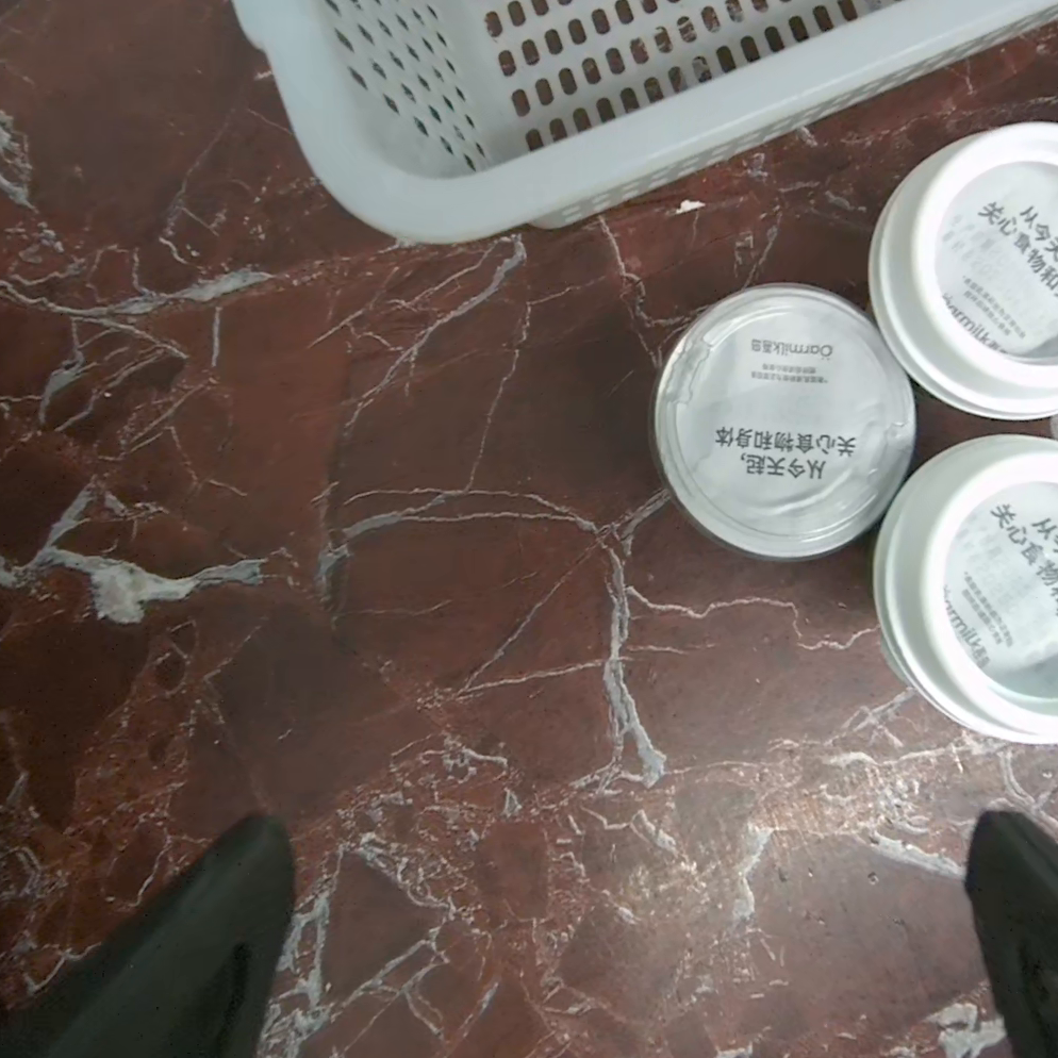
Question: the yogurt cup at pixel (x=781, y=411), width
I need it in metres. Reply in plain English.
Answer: Approximately 0.069 m.

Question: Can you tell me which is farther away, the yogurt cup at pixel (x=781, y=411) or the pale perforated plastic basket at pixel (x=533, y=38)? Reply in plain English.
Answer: The pale perforated plastic basket.

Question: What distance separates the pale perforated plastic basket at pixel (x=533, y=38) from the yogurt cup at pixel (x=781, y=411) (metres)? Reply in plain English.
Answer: approx 0.170 m

